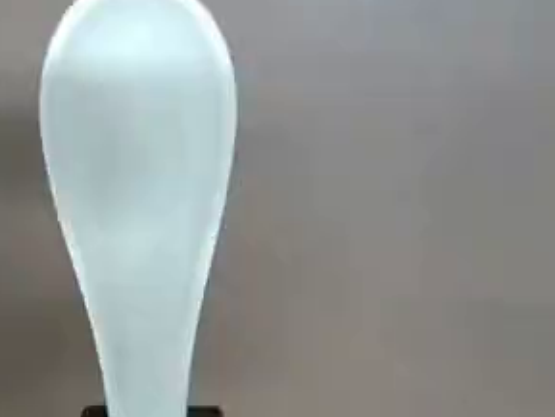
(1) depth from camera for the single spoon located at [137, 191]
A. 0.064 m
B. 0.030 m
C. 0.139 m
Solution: C
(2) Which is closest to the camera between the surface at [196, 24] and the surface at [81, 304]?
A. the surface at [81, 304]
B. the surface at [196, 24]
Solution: B
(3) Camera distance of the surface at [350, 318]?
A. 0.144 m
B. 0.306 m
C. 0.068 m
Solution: B
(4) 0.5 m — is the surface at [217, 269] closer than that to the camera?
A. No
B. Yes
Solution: B
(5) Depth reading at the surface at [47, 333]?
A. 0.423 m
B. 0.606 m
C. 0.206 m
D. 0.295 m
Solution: D
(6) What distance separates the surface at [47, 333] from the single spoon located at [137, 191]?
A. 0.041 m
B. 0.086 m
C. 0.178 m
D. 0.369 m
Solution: C
